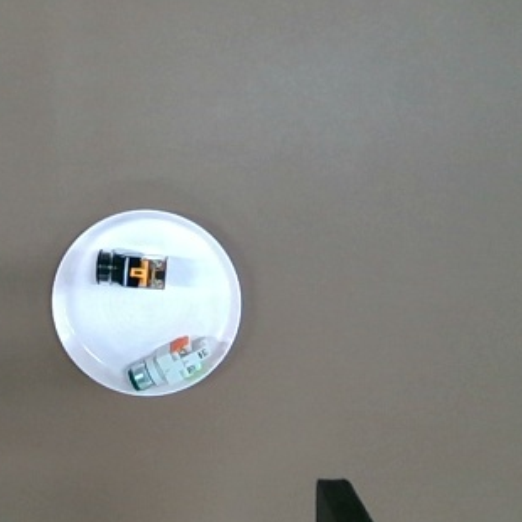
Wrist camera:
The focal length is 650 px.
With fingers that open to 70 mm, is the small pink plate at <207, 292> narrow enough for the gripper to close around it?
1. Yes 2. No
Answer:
2.
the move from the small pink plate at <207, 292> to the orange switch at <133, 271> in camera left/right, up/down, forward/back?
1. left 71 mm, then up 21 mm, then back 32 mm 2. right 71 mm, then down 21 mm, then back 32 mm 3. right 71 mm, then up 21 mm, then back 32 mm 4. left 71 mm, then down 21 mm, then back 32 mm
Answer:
1.
